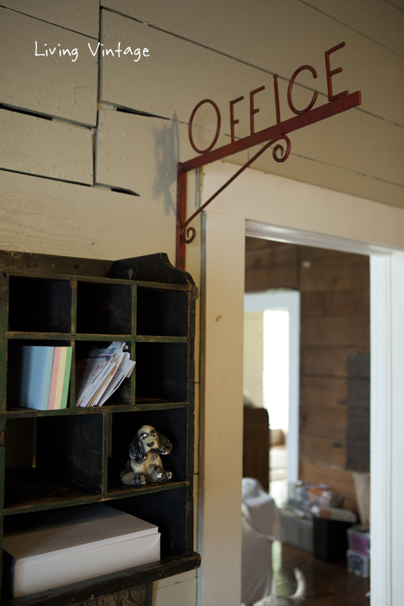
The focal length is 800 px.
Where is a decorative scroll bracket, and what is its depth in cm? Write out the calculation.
Pixel: (254, 139)
Endpoints: (178, 208), (343, 44)
Size in pixels = sqrt((343 - 178)^2 + (208 - 44)^2) = 233 px
Actual size ≈ 55.5 cm
Depth = focal length * actual size / size in pixels = 800 * 55.5 / 233 = 190.6 cm
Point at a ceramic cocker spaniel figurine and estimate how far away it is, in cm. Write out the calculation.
Pixel: (146, 458)
Endpoints: (138, 485), (155, 429)
Size in pixels = sqrt((155 - 138)^2 + (485 - 429)^2) = 59 px
Actual size ≈ 13.3 cm
Depth = focal length * actual size / size in pixels = 800 * 13.3 / 59 = 180.3 cm
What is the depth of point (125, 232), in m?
2.099
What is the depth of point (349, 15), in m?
2.722
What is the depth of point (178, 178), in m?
2.196
